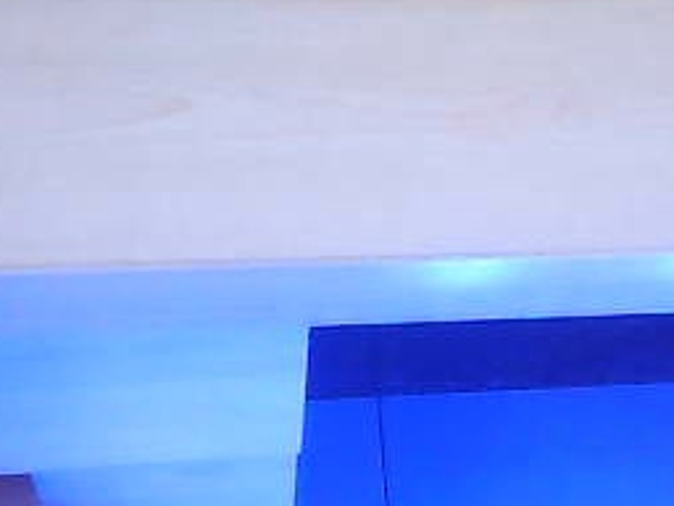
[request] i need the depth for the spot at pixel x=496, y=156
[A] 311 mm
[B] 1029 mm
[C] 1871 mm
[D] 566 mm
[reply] [A]
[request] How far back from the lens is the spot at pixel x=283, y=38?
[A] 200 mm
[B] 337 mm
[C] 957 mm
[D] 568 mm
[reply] [B]
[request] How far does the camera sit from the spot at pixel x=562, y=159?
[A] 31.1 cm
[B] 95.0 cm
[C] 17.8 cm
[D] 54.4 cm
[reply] [A]
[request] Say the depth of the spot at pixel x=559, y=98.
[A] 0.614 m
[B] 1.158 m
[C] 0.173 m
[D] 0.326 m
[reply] [D]
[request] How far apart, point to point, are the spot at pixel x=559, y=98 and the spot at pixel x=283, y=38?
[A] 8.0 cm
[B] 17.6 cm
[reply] [A]
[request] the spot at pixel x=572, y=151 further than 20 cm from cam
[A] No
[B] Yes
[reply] [B]
